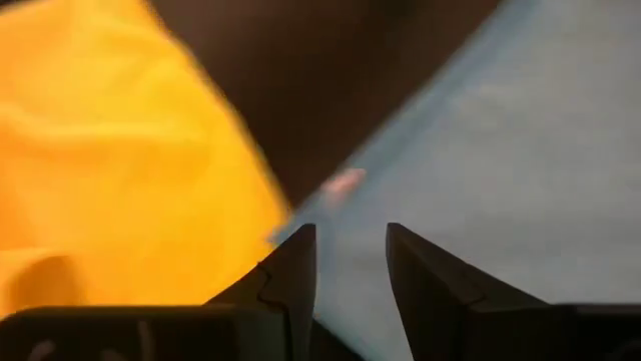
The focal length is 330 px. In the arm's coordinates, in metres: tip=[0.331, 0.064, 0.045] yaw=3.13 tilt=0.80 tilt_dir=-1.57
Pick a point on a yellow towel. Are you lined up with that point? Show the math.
Yellow towel: at (143, 207)
Spot straight below the gripper: (347, 271)
Offset right in the picture ≈ -0.106 m
Offset up in the picture ≈ 0.034 m
Picture right, in the arm's axes = (cos(yaw), sin(yaw)) = (cos(3.13), sin(3.13)) = (-1.000, 0.012)
Picture up, in the arm's axes = (-sin(yaw), cos(yaw)) = (-0.012, -1.000)
Move = offset right · picture right + offset up · picture up = -0.106 · (-1.000, 0.012) + 0.034 · (-0.012, -1.000) = (0.106, -0.035) m
Target = tip + move = (0.331, 0.064) + (0.106, -0.035) = (0.437, 0.029) m
Distance to move = √(0.106² + (-0.035)²) = 0.112 m
Lined up (within 0.02 m)? 0.112 ≥ 0.02, so no
